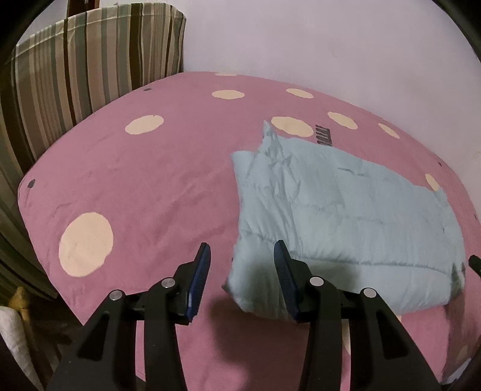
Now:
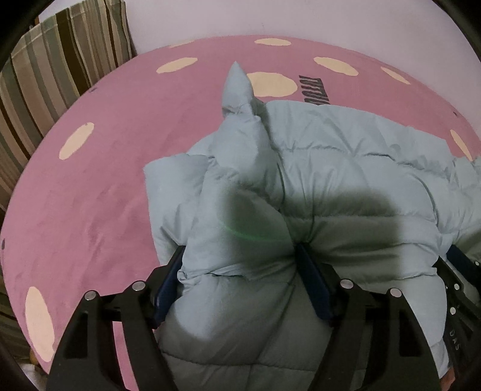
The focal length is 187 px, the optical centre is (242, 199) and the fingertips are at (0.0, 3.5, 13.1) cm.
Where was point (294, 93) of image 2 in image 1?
[310, 136]
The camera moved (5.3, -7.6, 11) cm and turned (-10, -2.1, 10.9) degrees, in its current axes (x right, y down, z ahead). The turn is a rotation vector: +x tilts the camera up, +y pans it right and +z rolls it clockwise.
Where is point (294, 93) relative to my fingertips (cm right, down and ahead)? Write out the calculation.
In image 1: (310, 136)
Lens distortion: too large to triangulate
Estimated depth ≈ 20.9 cm
Right of the camera ≈ 6.7 cm
Down from the camera ≈ -13.9 cm
From the fingertips = (right, down, depth) − fingertips = (6.7, -13.9, 20.9) − (0.0, 3.5, 13.1) = (6.7, -17.4, 7.8) cm
Is that point where the fingertips would close? no
